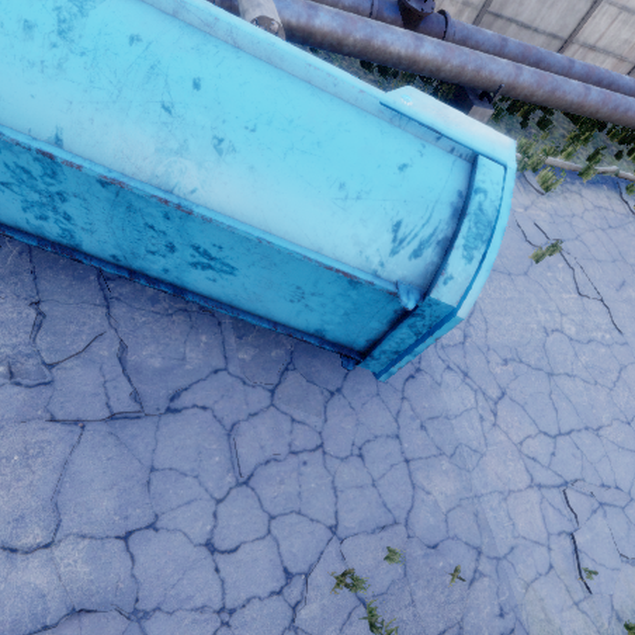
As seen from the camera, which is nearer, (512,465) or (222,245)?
(222,245)

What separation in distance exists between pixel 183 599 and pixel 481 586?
323cm

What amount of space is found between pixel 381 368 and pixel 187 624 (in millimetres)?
3136

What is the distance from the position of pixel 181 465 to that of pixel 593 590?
16.7 ft

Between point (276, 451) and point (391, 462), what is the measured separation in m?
1.42

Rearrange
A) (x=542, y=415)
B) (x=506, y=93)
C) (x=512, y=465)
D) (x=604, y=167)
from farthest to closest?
(x=604, y=167)
(x=506, y=93)
(x=542, y=415)
(x=512, y=465)

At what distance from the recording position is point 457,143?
12.9 ft

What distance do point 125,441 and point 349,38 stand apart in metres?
7.12

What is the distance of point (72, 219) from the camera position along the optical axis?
4220 mm

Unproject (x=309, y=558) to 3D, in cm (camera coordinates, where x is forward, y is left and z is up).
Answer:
(433, 7, -246)

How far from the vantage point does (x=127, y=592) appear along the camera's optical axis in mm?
3716

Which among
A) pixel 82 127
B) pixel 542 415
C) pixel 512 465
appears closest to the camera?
pixel 82 127

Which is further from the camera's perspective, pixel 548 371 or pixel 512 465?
pixel 548 371

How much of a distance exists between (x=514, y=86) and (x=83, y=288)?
29.0 feet

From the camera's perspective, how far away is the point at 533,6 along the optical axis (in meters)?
11.3

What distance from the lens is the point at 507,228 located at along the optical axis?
8584 millimetres

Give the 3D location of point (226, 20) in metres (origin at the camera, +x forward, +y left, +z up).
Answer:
(3.65, 0.66, 2.17)

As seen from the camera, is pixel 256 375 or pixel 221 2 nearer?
pixel 256 375

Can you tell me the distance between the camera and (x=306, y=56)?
148 inches

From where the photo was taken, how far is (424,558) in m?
4.64

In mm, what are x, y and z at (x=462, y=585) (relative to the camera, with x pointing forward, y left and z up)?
(4558, -1599, -2944)

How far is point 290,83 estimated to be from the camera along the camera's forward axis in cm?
373

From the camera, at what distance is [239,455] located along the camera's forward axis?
4.60 metres
